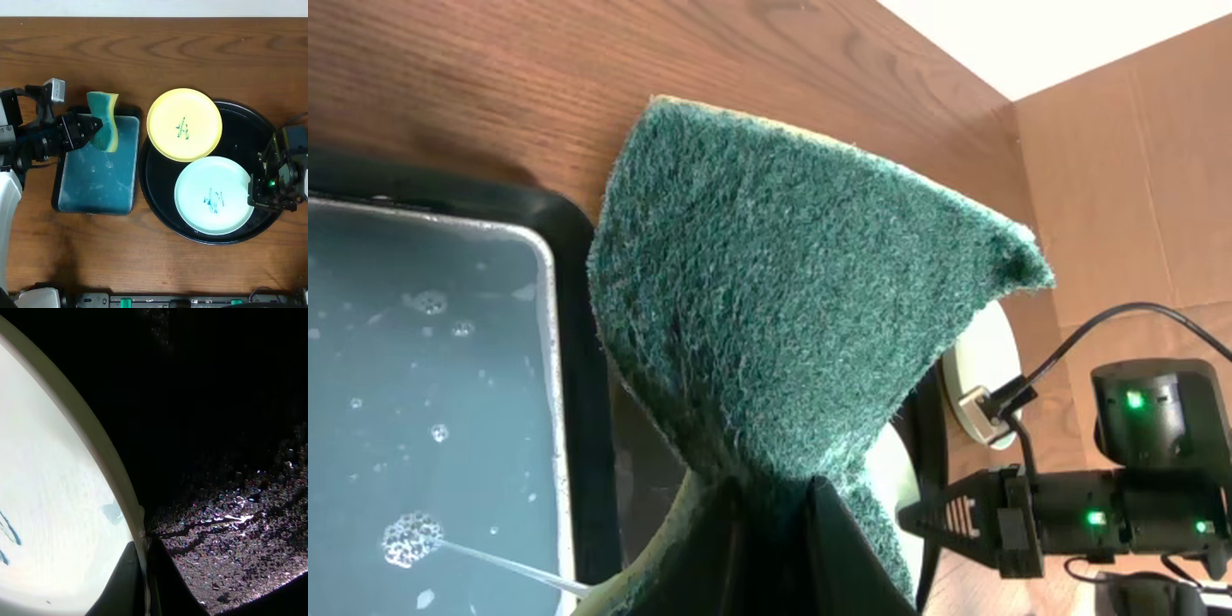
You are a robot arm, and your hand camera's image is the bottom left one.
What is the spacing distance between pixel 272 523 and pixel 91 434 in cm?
6.7

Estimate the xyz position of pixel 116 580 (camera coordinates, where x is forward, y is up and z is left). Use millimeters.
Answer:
(67, -29, 9)

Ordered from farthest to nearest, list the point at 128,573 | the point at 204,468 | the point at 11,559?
the point at 11,559 > the point at 204,468 > the point at 128,573

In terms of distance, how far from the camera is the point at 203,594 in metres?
0.12

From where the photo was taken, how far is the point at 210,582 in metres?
0.12

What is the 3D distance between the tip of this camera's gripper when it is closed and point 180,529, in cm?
2.1

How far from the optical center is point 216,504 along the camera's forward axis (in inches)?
3.84

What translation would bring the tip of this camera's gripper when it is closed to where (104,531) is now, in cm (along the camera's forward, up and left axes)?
(0.7, 0.9, 1.3)

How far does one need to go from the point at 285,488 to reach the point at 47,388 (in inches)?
3.11

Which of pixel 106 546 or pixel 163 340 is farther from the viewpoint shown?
pixel 106 546

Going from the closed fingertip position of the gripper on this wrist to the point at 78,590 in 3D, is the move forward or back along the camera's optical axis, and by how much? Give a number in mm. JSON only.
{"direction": "forward", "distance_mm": 32}

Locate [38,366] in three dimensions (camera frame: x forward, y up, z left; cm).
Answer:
(7.9, 2.8, 3.4)

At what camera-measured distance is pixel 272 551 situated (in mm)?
101

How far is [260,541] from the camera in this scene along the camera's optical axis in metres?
0.10

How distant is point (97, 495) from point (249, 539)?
0.184ft

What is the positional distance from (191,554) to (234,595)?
0.087 ft

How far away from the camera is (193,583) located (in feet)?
0.39

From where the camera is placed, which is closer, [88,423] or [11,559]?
[88,423]

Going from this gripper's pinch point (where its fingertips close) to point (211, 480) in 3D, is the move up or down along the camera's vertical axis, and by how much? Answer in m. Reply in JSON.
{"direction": "up", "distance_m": 0.028}

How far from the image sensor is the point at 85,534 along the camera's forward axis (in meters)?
0.10

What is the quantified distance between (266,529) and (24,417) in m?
0.09

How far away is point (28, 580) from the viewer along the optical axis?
0.13 metres

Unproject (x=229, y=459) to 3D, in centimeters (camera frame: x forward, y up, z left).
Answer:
(8.9, 0.1, -2.4)

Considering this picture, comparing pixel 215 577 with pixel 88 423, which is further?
pixel 215 577

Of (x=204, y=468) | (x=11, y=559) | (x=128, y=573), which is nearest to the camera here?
(x=128, y=573)

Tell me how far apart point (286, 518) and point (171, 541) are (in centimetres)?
4.2

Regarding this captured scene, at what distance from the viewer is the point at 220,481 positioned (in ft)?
0.31
